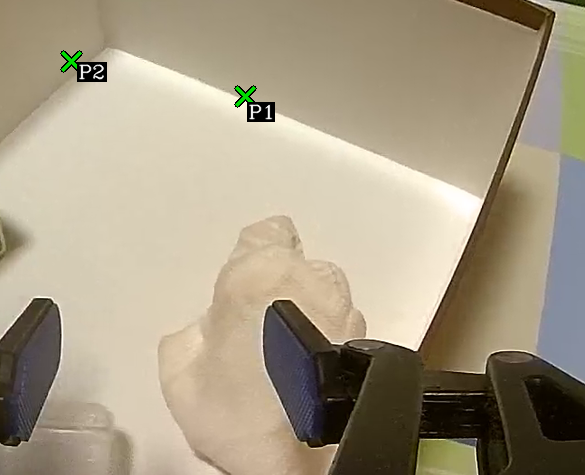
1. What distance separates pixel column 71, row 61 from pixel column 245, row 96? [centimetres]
10.0
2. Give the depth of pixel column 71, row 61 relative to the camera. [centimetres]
35.3
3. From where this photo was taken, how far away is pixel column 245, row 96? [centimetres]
35.4
